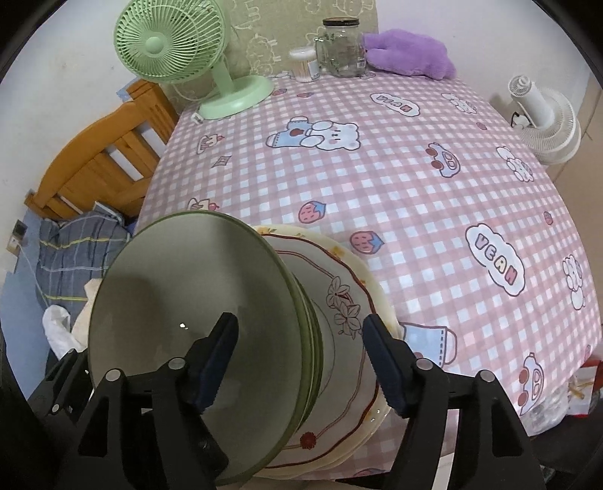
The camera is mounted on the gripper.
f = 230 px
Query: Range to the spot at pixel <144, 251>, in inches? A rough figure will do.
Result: It's about 4 inches away.
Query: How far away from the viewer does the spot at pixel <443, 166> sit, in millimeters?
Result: 243 millimeters.
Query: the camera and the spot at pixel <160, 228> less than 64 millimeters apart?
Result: No.
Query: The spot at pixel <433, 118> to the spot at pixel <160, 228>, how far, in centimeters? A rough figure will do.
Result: That's roughly 41 centimeters.
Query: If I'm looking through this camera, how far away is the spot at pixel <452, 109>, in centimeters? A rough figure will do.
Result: It's about 29 centimeters away.
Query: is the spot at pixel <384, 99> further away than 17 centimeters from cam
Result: Yes.
